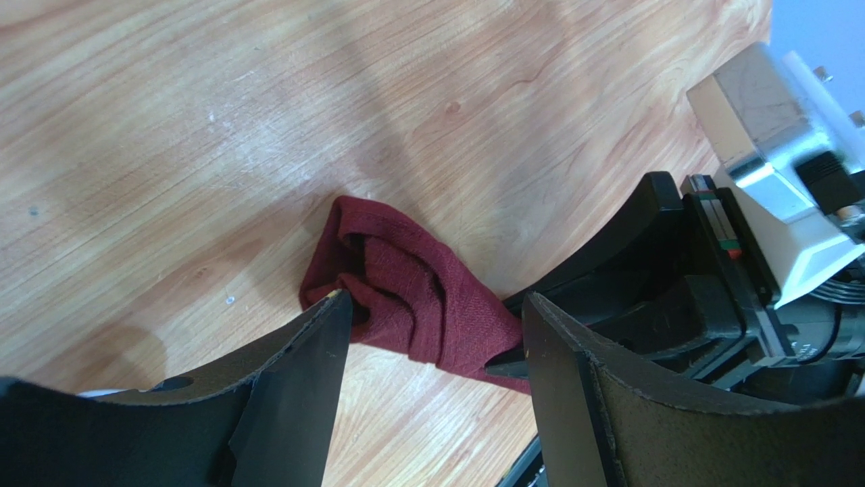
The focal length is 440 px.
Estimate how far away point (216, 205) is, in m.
0.159
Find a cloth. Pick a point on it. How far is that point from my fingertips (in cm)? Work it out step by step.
Where the fingertips would meet: pixel (436, 304), depth ≈ 14.9 cm
Cloth: pixel (430, 315), depth ≈ 18.7 cm
Forward = object depth − fingertip depth = 18.7 − 14.9 = 3.8 cm
Right of the fingertips ≈ -0.3 cm
Down from the fingertips ≈ 1.0 cm
Total distance = √(forward² + right² + down²) = √(3.8² + (-0.3)² + 1.0²) = 3.9 cm
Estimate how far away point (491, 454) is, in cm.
31.4
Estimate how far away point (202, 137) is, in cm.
15.1
